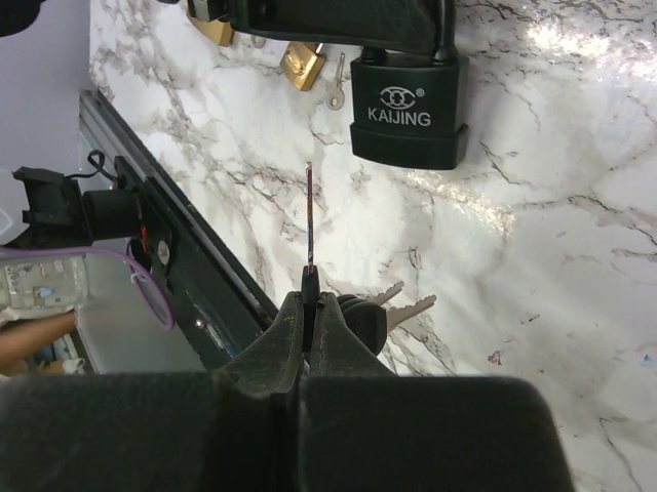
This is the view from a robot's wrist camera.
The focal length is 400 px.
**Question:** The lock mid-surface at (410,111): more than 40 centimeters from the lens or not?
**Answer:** Nope

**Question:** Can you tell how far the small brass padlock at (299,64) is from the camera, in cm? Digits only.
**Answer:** 26.4

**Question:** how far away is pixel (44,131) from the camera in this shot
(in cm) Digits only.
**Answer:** 66.3

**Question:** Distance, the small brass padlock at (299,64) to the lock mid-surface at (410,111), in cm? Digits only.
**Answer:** 11.3

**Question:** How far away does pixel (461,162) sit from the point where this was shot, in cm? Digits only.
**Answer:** 20.5

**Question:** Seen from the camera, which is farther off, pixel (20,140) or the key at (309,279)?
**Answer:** pixel (20,140)

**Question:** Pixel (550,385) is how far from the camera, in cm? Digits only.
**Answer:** 19.0

